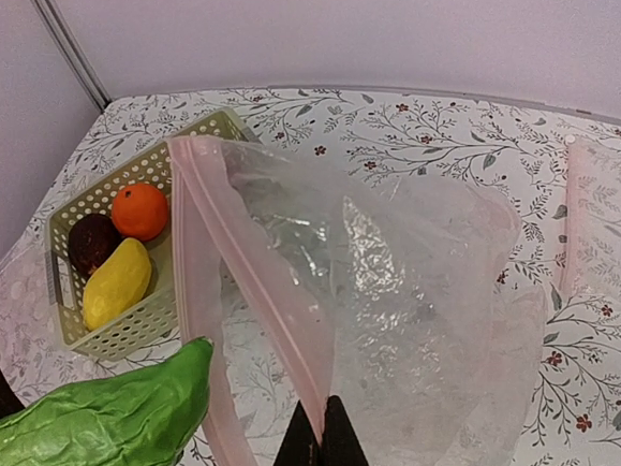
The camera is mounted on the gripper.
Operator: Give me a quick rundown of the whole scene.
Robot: A clear bag with pink edges stands open over a surface with a floral pattern, with dark gripper tips at its near edge. To the left is a pale green perforated container holding an orange, a yellow and a dark purple piece of produce, real or fake. A long green item pokes in at the lower left, and a plain pale panel runs along the back.
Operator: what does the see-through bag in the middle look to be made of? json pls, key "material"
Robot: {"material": "plastic"}
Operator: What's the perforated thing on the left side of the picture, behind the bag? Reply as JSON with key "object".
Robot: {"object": "basket"}
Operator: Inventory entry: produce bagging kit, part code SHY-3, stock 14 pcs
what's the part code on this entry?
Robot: SHY-3
Operator: When you look at this photo, can you tell me which of the two, the table near (453, 128) or the zip-top bag near (400, 278), is positioned farther away from the camera that took it?
Robot: table
